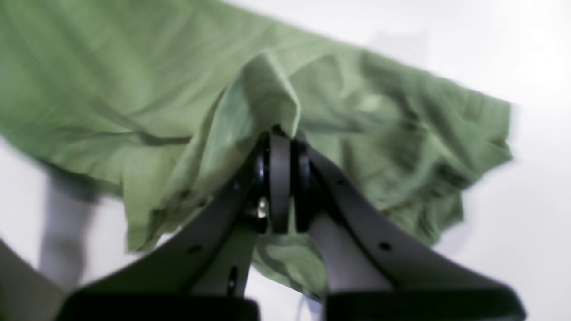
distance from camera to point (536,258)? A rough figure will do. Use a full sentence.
Point (536,258) sits 218 mm from the camera.

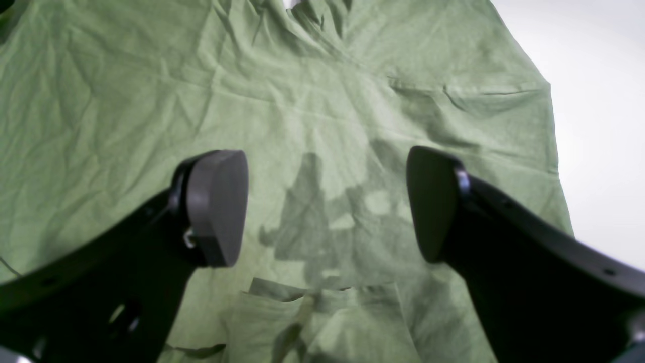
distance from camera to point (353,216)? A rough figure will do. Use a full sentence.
Point (353,216) sits 228 mm from the camera.

